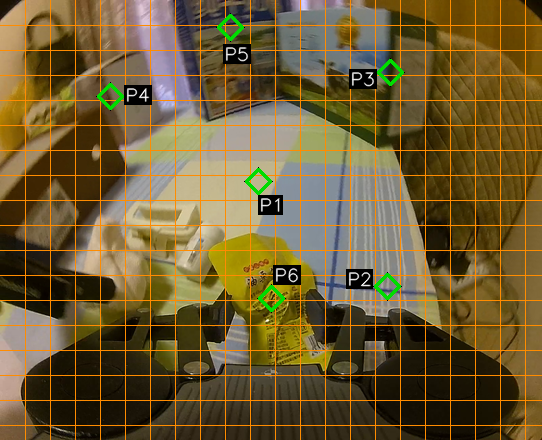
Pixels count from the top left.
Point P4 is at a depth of 0.358 m.
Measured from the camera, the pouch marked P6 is 0.132 m away.
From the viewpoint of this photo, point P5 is 0.348 m away.
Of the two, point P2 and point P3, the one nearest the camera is point P2.
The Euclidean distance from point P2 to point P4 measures 0.531 m.
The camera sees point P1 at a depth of 0.301 m.
